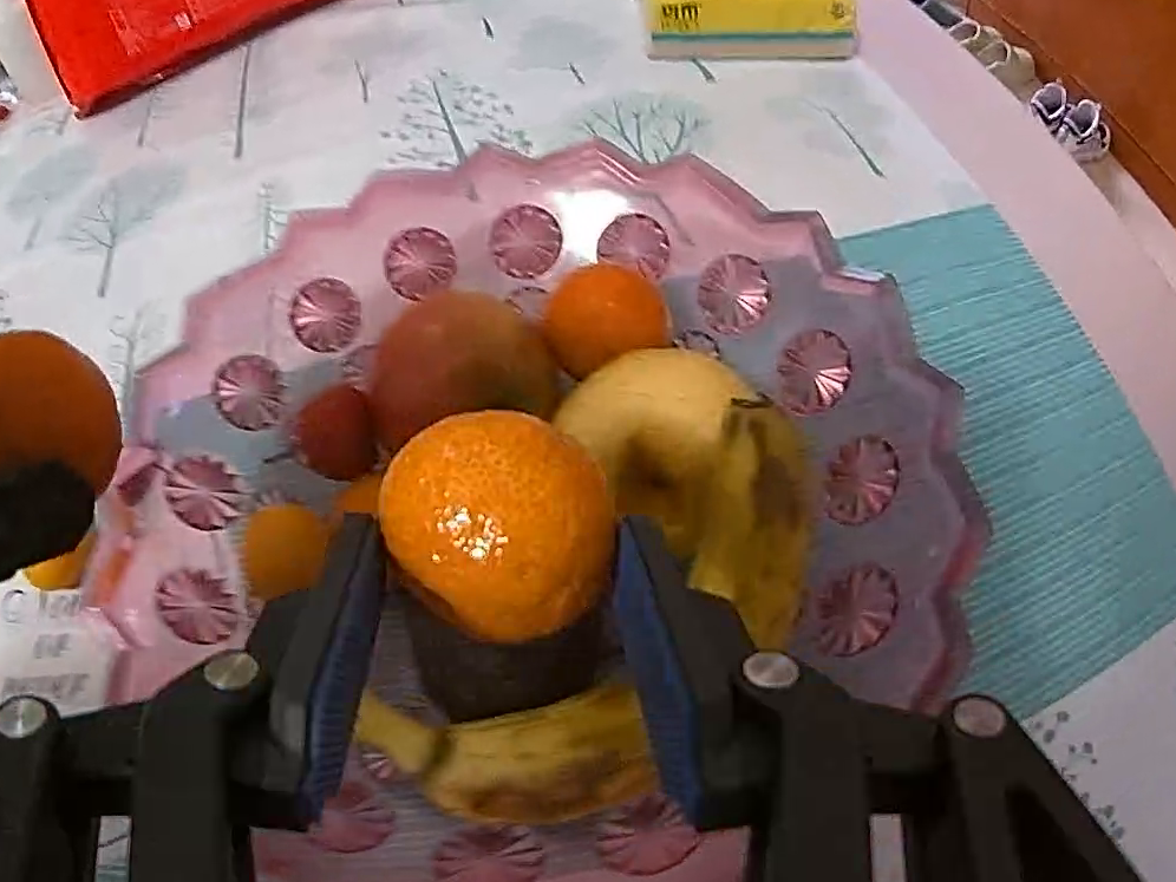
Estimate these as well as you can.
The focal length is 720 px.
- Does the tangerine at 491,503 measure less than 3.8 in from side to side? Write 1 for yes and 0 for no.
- 1
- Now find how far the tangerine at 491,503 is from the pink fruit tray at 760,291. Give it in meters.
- 0.175 m.
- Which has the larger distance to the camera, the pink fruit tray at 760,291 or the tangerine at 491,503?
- The pink fruit tray.
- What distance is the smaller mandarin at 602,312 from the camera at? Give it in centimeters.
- 24.1 cm.
